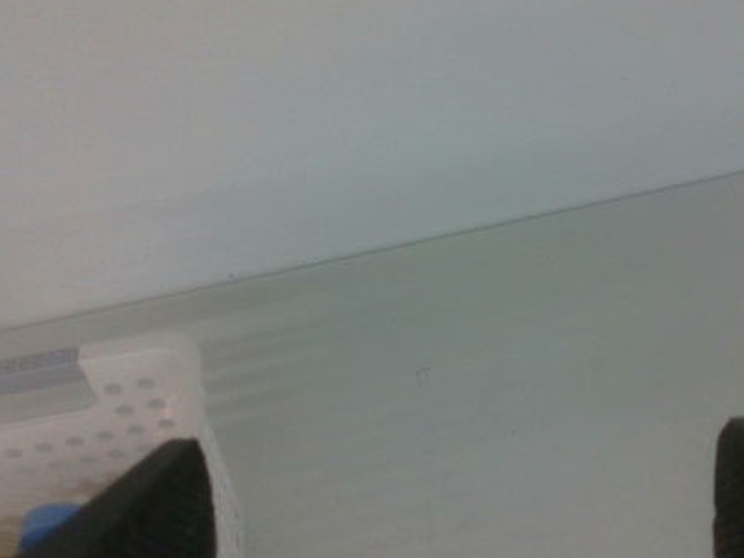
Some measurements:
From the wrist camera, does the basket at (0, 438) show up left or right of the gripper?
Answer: Left.
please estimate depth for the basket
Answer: 16.1 inches.
